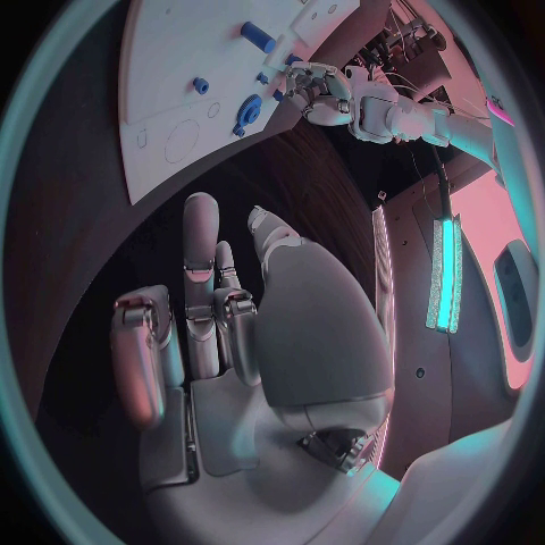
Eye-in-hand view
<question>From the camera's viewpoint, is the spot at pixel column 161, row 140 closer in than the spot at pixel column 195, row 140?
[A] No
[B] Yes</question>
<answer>B</answer>
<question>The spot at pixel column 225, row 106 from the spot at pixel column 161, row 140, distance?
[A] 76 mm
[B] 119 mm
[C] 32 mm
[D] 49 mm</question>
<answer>B</answer>
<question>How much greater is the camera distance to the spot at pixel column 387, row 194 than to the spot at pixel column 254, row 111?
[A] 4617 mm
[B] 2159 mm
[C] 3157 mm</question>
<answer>B</answer>
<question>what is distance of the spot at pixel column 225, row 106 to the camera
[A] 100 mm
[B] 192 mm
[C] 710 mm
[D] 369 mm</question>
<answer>B</answer>
